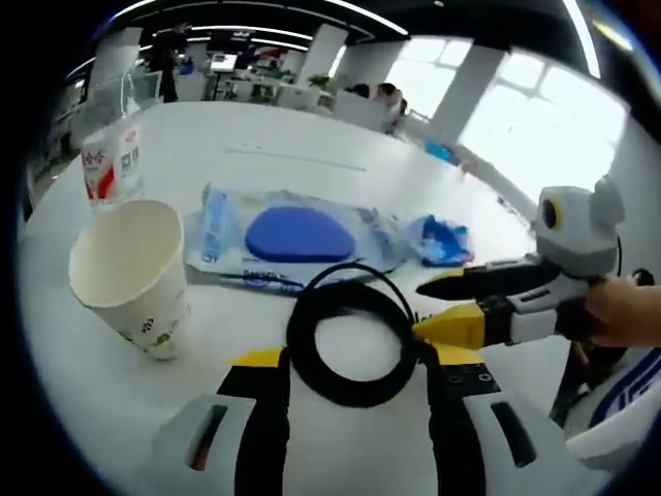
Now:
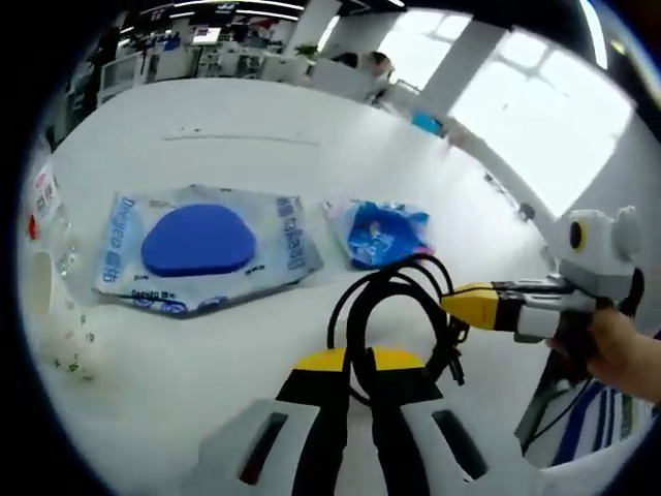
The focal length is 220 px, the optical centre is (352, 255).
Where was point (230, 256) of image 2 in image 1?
[336, 248]
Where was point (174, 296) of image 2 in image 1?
[289, 277]
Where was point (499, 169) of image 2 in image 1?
[508, 192]
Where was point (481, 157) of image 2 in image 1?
[492, 182]
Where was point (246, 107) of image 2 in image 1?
[293, 133]
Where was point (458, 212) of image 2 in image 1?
[482, 229]
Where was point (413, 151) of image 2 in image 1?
[437, 178]
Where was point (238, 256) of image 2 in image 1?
[342, 249]
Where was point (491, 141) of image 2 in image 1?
[498, 165]
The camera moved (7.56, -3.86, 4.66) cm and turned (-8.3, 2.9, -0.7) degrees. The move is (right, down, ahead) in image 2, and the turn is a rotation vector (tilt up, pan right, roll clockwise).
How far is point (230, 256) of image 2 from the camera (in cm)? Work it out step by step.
Same point in image 1: (336, 248)
Lens distortion: too large to triangulate
Depth by eye: about 16.3 cm
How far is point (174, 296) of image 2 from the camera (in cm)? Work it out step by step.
Same point in image 1: (289, 277)
Lens distortion: too large to triangulate
Depth by eye: about 12.5 cm
